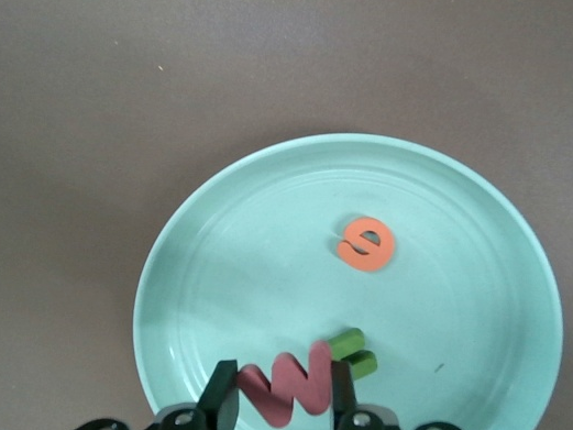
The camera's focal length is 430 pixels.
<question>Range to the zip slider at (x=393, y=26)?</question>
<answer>not visible</answer>
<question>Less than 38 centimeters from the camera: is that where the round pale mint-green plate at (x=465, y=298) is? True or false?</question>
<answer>true</answer>
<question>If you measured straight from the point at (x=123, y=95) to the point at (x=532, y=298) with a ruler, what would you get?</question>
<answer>about 21.6 centimeters</answer>
